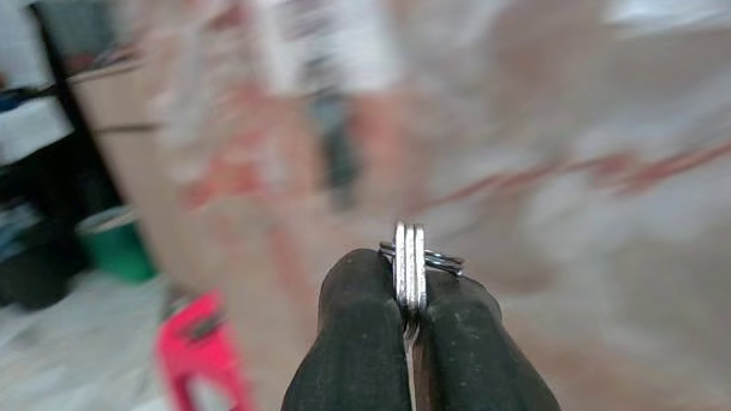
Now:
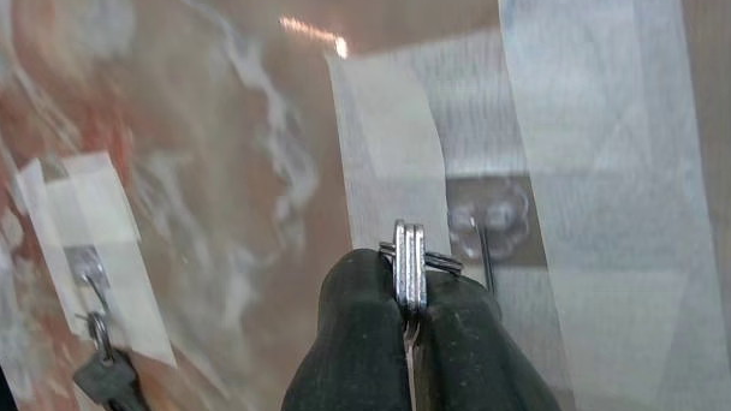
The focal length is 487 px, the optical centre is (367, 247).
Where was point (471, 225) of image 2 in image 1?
out of view
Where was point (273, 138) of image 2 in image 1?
out of view
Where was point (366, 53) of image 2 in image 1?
out of view
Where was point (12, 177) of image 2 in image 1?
out of view
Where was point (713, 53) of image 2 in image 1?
out of view
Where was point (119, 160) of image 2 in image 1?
out of view
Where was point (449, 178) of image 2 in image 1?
out of view
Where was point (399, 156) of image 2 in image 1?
out of view
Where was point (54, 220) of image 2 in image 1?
out of view
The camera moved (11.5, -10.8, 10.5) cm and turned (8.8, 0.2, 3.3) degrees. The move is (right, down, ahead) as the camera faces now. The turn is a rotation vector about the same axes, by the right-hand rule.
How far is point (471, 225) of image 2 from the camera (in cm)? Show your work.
Same point in image 1: out of view, so can't triangulate
Estimated depth: about 13.2 cm
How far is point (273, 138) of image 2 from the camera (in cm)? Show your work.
Same point in image 1: out of view, so can't triangulate
Estimated depth: about 16.3 cm
